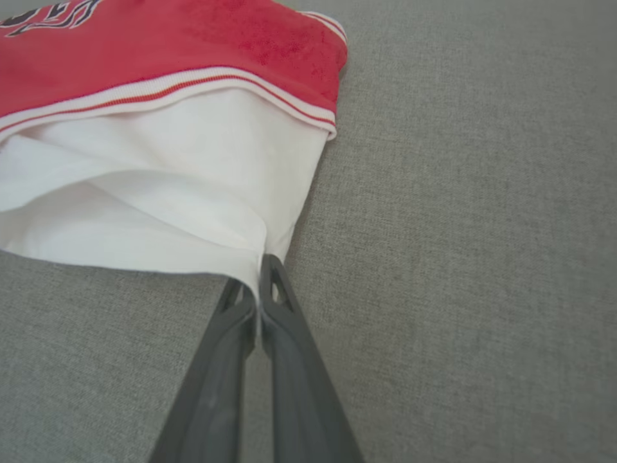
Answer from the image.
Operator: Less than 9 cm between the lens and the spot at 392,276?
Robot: no
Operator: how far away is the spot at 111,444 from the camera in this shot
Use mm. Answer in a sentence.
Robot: From the viewpoint of this photo, the spot at 111,444 is 103 mm away.
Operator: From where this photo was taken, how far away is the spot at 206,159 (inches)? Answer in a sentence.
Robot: From the viewpoint of this photo, the spot at 206,159 is 4.4 in away.
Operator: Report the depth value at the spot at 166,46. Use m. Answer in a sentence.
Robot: The spot at 166,46 sits 0.130 m from the camera.
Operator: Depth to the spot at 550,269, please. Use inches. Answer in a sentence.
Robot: The spot at 550,269 lies at roughly 5.2 in from the camera.
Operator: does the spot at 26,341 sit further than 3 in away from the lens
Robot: yes
